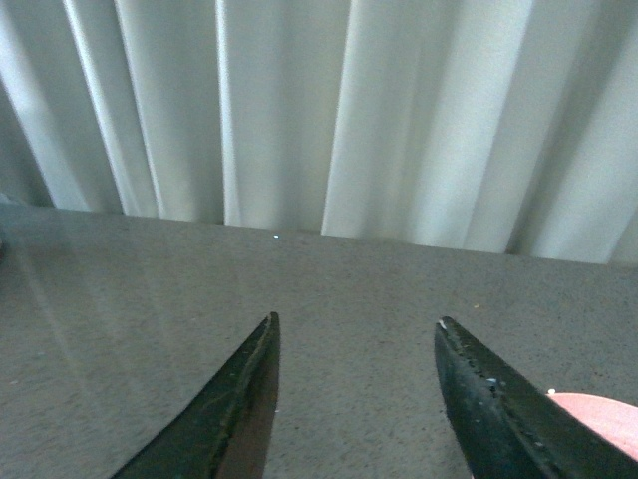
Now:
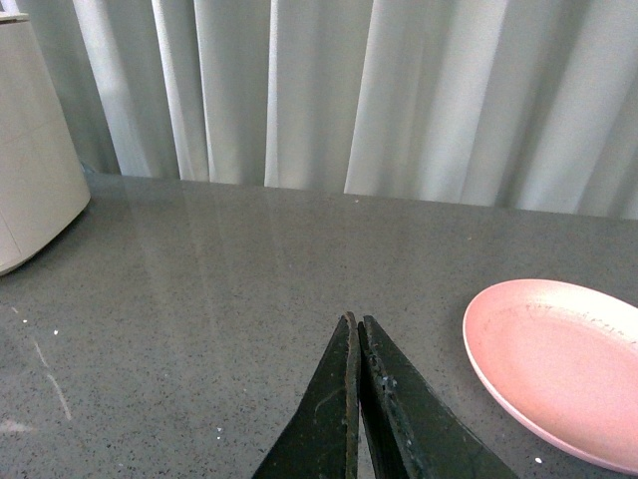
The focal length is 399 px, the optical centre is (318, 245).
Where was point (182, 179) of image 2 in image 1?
[126, 214]
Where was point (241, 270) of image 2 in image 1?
[174, 361]
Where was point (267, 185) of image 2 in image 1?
[228, 223]
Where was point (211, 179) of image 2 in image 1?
[161, 215]
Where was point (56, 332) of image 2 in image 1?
out of view
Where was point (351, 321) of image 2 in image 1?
on the gripper
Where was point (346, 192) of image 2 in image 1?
[324, 233]
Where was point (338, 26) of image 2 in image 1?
[308, 30]
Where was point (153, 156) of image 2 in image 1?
[89, 186]
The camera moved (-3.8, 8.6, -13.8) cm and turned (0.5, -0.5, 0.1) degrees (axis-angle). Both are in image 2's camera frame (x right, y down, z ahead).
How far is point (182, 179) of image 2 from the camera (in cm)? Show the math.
Same point in image 1: (126, 214)
Lens distortion: small
Without the rotation = (126, 214) rotated by (-0.5, 0.5, -0.1) degrees = (130, 218)
Parallax in x = 130 − 182 = -52 px
Pixels from centre = 130 − 318 = -188 px
Depth = (focal length × move right − pixels from centre × move ahead) / parallax = (399 × (-3.8) − (-188) × (-13.8)) / (-52) = (-1516.2 − 2594.4) / (-52) = -4110.6 / (-52) = 79.1 cm
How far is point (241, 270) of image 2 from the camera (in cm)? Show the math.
Same point in image 1: (174, 361)
Lens distortion: small
Without the rotation = (174, 361) rotated by (-0.5, 0.5, -0.1) degrees = (178, 365)
Parallax in y = 365 − 270 = 95 px
Pixels from centre = 365 − 245 = 120 px
Depth = (focal length × move down − pixels from centre × move ahead) / parallax = (399 × 8.6 − 120 × (-13.8)) / 95 = (3431.4 − (-1656)) / 95 = 5087.4 / 95 = 53.6 cm
